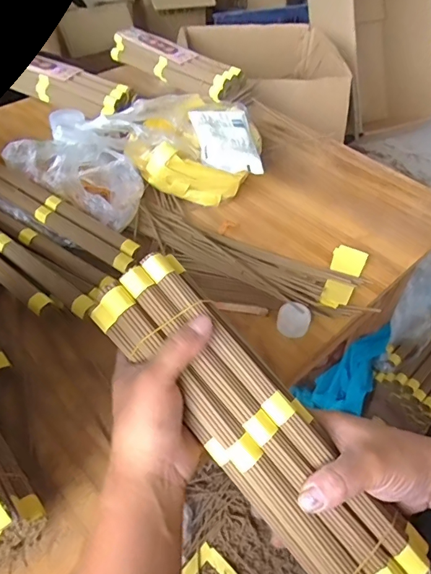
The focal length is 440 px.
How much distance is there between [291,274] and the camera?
569 millimetres

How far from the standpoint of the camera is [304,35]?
1354mm

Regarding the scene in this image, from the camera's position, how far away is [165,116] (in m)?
0.684

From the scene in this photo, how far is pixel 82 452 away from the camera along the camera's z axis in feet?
1.389

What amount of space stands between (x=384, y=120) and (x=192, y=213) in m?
1.299

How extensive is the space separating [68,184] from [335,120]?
76.0 cm

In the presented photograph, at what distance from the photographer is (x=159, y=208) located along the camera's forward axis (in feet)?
2.117

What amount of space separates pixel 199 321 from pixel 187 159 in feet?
1.197

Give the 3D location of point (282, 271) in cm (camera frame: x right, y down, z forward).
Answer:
(8.6, -2.0, 57.2)

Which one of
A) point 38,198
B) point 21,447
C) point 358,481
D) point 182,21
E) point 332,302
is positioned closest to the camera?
point 358,481

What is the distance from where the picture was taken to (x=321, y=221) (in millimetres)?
651

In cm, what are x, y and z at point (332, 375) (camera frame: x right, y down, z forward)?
(23.8, 18.0, 89.7)

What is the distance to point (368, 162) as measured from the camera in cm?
74.6

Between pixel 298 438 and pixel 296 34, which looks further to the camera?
pixel 296 34

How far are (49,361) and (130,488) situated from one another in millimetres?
235

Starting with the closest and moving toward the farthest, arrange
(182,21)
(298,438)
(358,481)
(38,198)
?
1. (358,481)
2. (298,438)
3. (38,198)
4. (182,21)

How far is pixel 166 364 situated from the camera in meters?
0.324

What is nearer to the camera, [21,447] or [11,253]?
[21,447]

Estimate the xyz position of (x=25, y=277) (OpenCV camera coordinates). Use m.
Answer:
(-0.224, -0.011, 0.520)

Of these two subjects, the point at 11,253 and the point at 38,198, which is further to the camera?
the point at 38,198

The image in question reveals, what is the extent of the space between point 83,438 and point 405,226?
0.521m

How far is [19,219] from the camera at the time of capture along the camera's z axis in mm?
595

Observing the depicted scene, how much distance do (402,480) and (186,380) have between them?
0.174 m
